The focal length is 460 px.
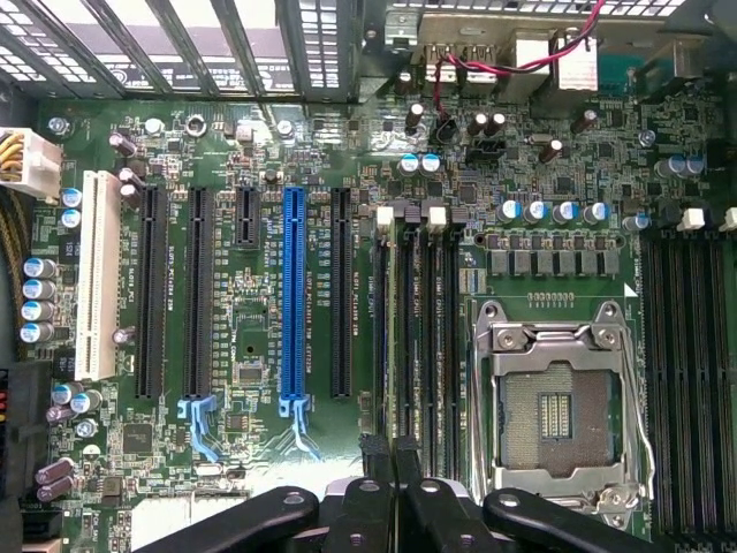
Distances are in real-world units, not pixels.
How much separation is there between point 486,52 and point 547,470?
187 mm

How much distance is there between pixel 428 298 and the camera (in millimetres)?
205

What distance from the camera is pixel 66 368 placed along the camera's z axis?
0.635 feet

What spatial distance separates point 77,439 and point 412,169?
188 millimetres

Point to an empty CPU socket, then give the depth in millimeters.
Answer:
(553, 404), 203 millimeters

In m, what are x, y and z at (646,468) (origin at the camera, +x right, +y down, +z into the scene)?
(0.126, 0.084, 0.202)

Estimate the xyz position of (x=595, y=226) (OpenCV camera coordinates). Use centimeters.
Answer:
(10.8, -2.6, 21.3)

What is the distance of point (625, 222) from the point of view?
21.2 centimetres

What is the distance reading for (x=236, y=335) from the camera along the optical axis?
201mm

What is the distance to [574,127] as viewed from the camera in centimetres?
21.3

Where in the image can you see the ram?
(393, 334)

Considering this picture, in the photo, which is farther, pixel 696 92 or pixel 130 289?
pixel 696 92

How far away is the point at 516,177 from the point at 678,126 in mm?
87

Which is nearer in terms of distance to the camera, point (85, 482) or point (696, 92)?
point (85, 482)

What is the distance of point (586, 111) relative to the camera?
0.21m

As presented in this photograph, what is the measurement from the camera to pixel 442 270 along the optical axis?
0.21 metres

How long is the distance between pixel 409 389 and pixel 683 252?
0.14 metres

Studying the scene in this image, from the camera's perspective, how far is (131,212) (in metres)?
0.20
